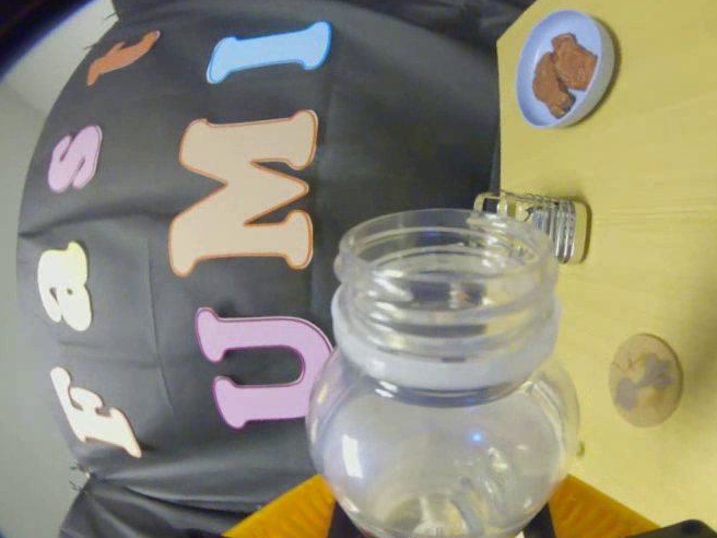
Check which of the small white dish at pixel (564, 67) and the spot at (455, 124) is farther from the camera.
the spot at (455, 124)
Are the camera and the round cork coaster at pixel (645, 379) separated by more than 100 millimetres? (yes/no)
yes
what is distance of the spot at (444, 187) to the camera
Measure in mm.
653 millimetres
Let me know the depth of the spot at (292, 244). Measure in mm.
676 millimetres
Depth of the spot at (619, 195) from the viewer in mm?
273 millimetres
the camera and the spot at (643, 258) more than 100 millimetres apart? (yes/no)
yes
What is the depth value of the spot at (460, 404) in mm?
65 millimetres
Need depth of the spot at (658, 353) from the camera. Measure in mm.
208 millimetres
